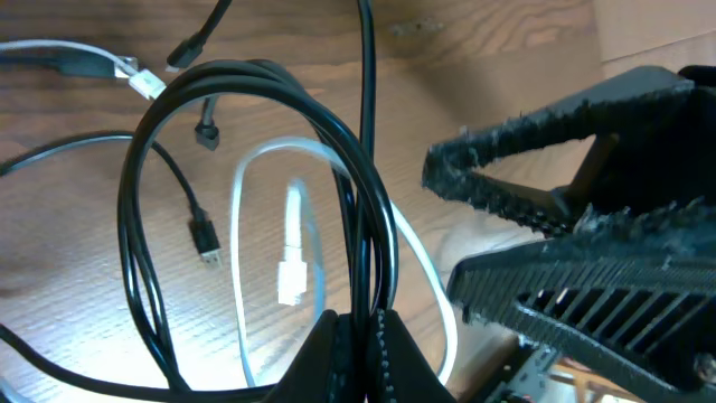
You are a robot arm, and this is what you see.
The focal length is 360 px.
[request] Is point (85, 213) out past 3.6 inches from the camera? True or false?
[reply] True
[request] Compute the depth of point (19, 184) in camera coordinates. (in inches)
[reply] 7.9
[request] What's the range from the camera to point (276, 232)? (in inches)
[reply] 11.5
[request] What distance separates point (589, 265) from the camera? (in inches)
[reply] 3.0
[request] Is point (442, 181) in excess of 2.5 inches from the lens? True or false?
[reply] True
